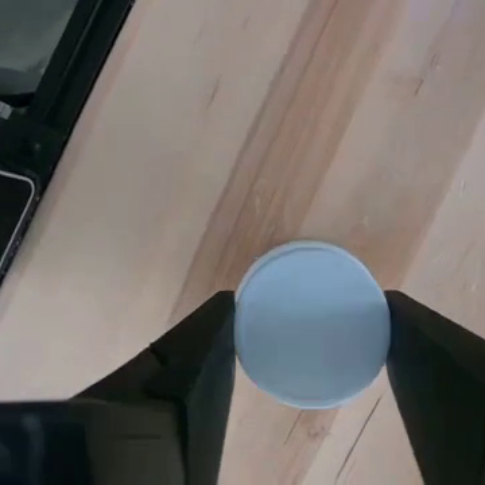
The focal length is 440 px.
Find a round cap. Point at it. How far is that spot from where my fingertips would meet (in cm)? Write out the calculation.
Where the fingertips would meet: at (317, 317), depth: about 10.9 cm
Round cap: at (313, 311), depth: about 9.5 cm
Ahead = object depth - fingertip depth = 9.5 - 10.9 = -1.4 cm
Right of the fingertips: about -0.2 cm
Down from the fingertips: about -0.4 cm
Distance = sqrt(ahead^2 + right^2 + down^2) = sqrt((-1.4)^2 + (-0.2)^2 + (-0.4)^2) = 1.5 cm
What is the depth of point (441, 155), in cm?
16.4
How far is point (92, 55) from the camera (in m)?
0.172
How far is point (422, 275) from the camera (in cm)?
16.4
